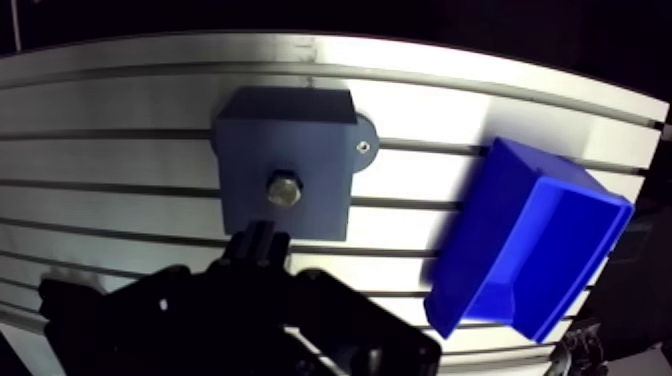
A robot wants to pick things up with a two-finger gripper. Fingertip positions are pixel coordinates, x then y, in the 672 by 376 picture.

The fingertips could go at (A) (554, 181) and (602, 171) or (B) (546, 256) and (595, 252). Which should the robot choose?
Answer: B

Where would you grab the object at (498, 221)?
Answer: [[556, 197], [576, 142]]

